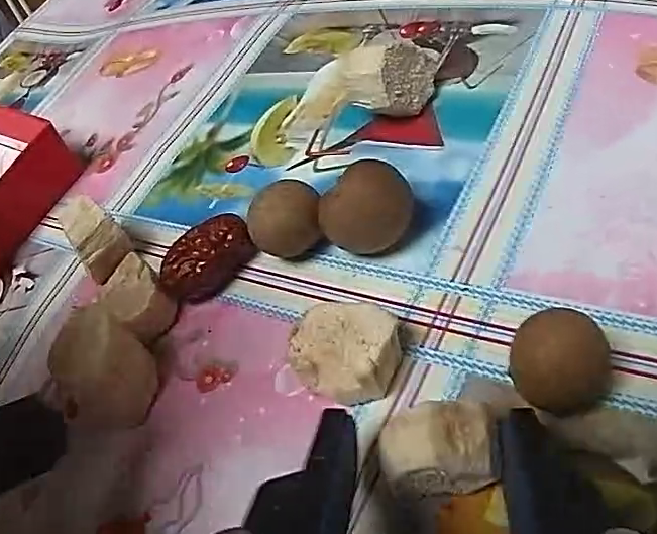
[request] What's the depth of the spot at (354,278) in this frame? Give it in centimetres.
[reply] 16.4 centimetres
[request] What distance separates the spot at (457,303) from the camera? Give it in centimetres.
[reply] 14.8 centimetres
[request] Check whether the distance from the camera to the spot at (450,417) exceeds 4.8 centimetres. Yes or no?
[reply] Yes
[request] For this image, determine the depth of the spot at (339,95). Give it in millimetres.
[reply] 220 millimetres
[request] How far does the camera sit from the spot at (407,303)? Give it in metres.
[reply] 0.153 metres
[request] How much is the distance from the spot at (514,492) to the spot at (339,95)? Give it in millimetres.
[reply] 162 millimetres
